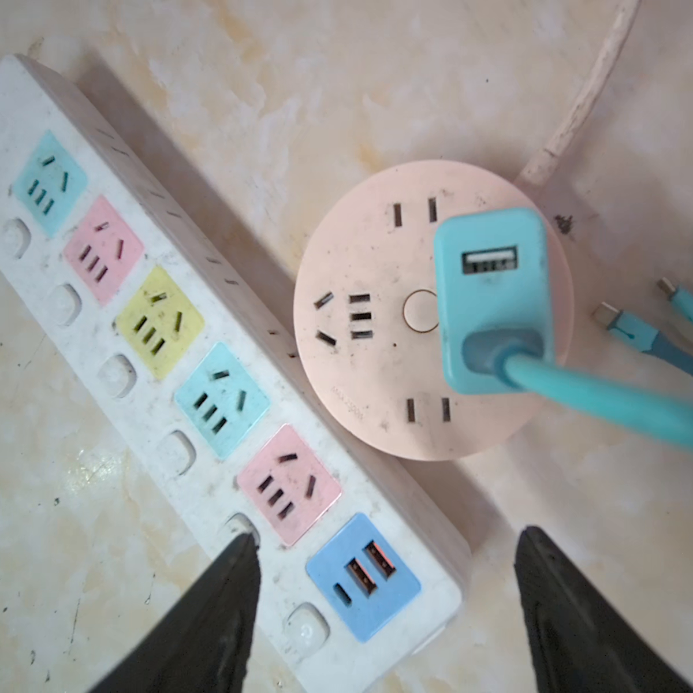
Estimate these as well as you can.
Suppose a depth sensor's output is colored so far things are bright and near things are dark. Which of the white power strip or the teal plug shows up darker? the teal plug
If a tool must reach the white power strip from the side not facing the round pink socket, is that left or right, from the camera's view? left
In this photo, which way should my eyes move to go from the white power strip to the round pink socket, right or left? right
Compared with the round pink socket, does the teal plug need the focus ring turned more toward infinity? no
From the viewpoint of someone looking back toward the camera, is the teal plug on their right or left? left
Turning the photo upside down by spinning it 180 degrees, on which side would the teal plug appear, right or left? left
